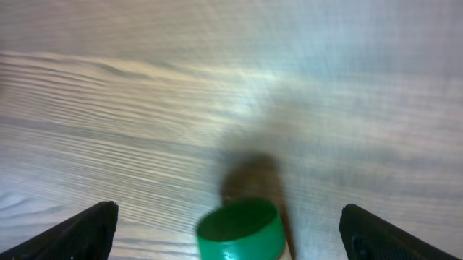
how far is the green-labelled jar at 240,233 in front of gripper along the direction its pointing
about 4.1cm

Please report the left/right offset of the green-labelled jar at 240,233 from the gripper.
0.7cm to the right

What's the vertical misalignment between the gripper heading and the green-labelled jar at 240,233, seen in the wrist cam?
5.7cm down

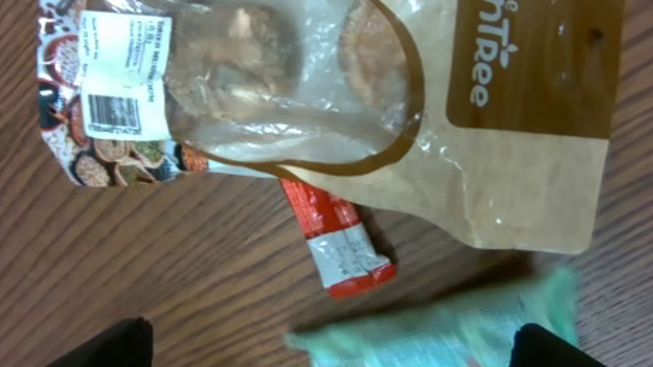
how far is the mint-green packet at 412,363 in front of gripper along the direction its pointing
about 7.9cm

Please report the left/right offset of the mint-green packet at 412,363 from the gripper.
3.4cm to the right

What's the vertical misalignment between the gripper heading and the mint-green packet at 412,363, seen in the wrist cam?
8.8cm down

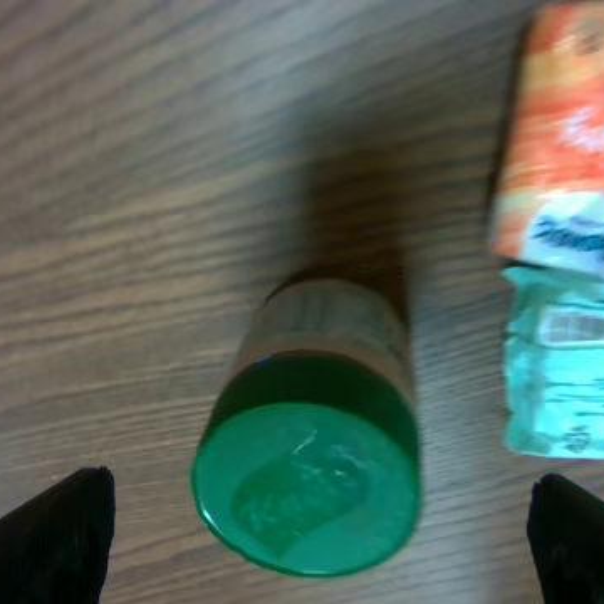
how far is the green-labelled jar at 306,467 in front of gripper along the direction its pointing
about 4.2cm

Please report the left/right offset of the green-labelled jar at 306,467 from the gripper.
0.5cm to the left

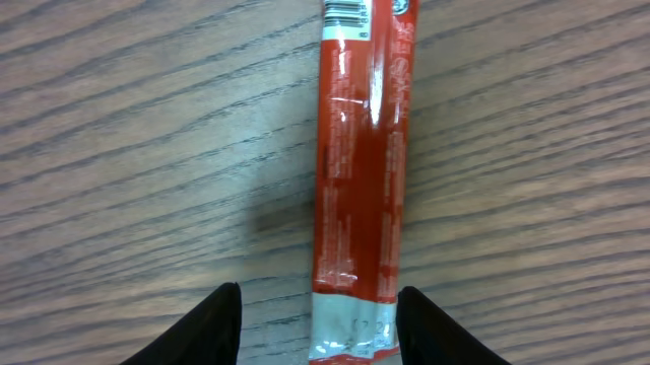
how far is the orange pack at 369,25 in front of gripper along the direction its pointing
about 3.8cm

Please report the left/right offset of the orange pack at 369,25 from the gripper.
1.4cm to the right

